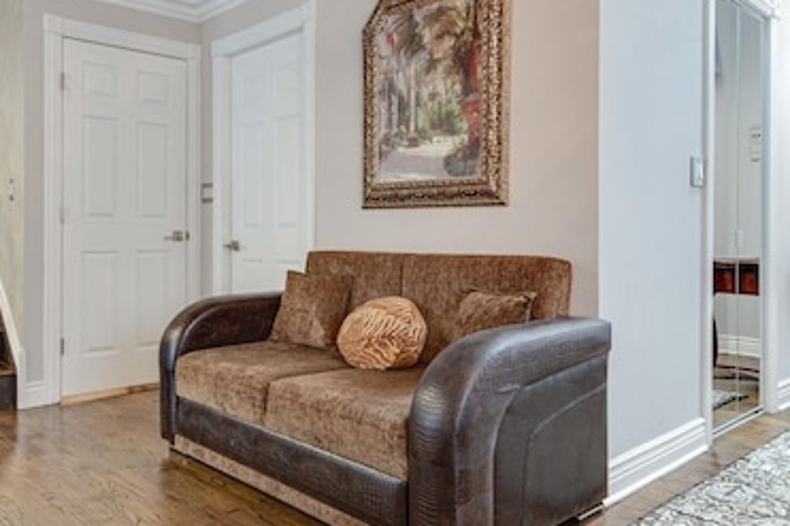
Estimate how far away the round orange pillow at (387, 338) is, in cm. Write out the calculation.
Edges: (337, 333), (428, 332)
Actual size ≈ 33.4 cm
Size in the image = √((428 − 337)² + (333 − 332)²) = 91 px
Focal length ≈ 680 px
Distance from the camera = focal length × actual size / size in the image = 680 × 33.4 / 91 = 249.6 cm
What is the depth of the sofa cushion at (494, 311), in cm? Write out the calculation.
Edges: (455, 317), (535, 297)
Actual size ≈ 28.8 cm
Size in the image = √((535 − 455)² + (317 − 297)²) = 82 px
Distance from the camera = focal length × actual size / size in the image = 680 × 28.8 / 82 = 238.8 cm
